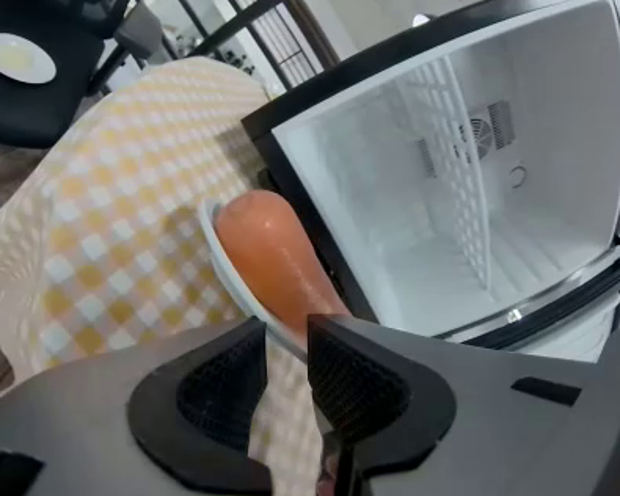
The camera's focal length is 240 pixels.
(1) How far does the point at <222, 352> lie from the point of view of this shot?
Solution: Close to 0.081 m.
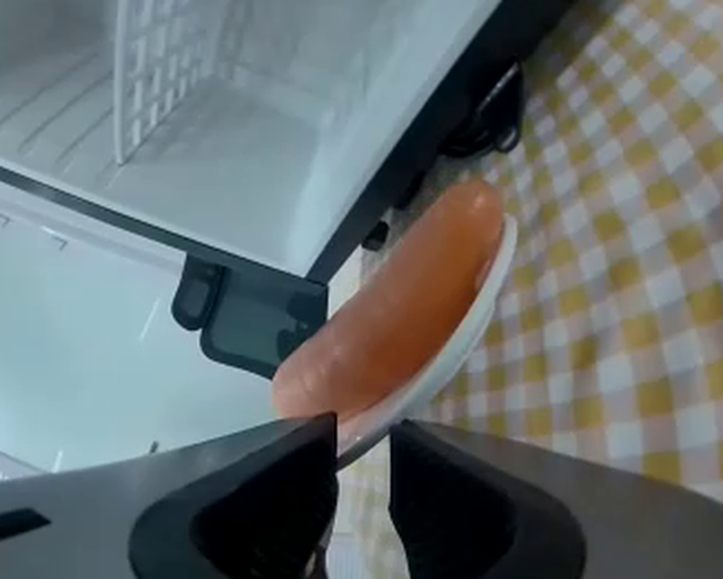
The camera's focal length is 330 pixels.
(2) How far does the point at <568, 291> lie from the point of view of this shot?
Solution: Close to 0.112 m.
